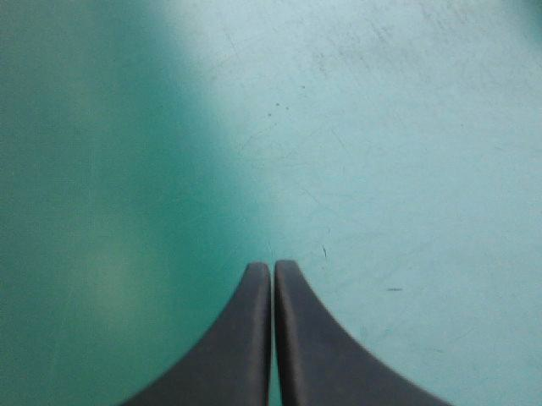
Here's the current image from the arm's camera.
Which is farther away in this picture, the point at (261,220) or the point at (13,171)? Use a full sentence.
Of the two, the point at (261,220) and the point at (13,171), the farther is the point at (13,171).
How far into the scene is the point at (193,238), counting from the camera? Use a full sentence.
The point at (193,238) appears at a camera distance of 314 mm.
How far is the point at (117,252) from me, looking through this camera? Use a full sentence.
The estimated depth of the point at (117,252) from the camera is 318 mm.
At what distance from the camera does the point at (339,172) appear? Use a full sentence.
The point at (339,172) lies at roughly 324 mm from the camera.
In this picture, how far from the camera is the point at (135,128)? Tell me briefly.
The point at (135,128) sits 391 mm from the camera.
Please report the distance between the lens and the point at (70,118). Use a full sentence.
The distance between the lens and the point at (70,118) is 415 mm.
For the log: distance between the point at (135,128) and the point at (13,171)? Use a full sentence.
From the point at (135,128) to the point at (13,171) it is 116 mm.
